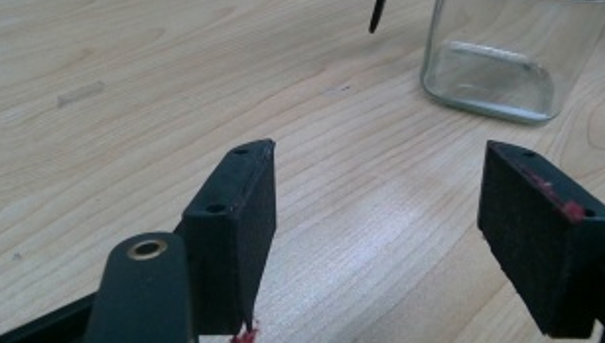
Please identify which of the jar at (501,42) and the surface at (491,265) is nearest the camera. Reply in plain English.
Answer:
Measured from the camera, the closer of the jar at (501,42) and the surface at (491,265) is the surface at (491,265).
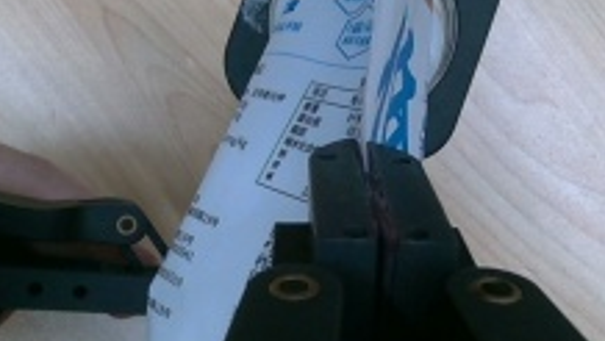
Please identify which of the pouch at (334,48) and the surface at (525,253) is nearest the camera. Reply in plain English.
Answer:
Measured from the camera, the closer of the pouch at (334,48) and the surface at (525,253) is the pouch at (334,48).
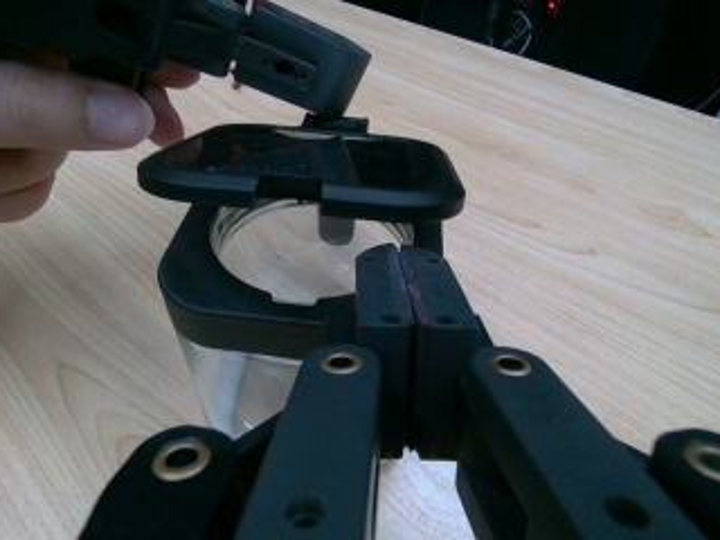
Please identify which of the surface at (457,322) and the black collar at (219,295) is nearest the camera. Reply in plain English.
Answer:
Measured from the camera, the closer of the surface at (457,322) and the black collar at (219,295) is the surface at (457,322).
